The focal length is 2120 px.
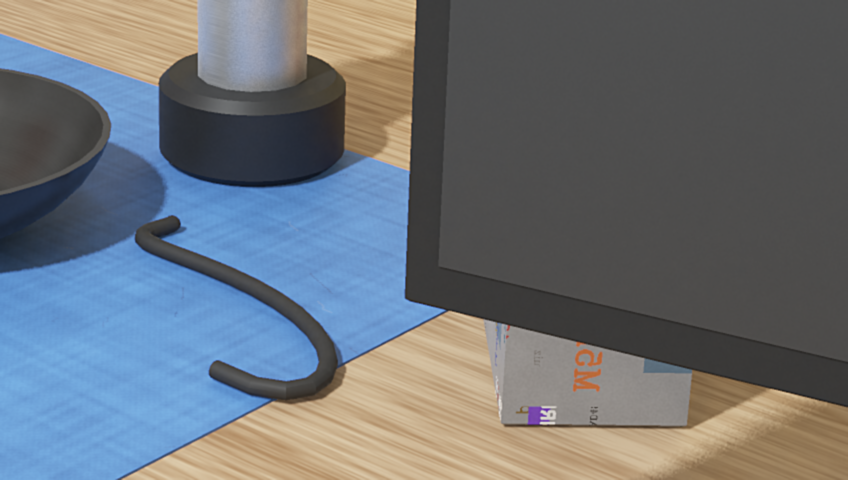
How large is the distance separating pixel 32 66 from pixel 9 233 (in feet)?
0.691

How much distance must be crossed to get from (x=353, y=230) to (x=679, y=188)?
31.7 centimetres

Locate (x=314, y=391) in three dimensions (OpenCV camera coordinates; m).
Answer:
(-0.034, 0.047, 0.659)

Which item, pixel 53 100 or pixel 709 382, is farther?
pixel 53 100

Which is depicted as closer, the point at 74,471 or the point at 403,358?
the point at 74,471

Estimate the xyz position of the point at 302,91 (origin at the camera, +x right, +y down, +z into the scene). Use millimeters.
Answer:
(-47, -57, 816)

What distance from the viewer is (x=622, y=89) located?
1.555 ft

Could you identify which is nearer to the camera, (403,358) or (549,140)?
(549,140)

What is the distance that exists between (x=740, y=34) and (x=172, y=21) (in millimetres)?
582

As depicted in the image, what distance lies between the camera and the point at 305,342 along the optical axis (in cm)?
69.7

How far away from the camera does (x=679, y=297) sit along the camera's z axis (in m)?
0.486

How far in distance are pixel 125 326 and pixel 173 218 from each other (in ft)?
0.258

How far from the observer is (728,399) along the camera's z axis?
2.210 feet

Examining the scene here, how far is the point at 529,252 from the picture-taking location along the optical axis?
1.639 feet

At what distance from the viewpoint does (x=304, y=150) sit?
0.815 m

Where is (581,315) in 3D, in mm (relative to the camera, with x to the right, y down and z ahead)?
(37, 18, 500)

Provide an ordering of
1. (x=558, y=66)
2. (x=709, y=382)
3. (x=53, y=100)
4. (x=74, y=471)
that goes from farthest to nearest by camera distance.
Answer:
(x=53, y=100), (x=709, y=382), (x=74, y=471), (x=558, y=66)

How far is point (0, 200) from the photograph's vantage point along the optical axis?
0.711 meters

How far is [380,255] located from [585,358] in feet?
0.462

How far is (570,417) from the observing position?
2.131 ft

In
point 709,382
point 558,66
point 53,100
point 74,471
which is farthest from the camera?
point 53,100

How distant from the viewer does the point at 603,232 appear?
1.604ft

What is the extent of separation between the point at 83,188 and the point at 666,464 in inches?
11.11
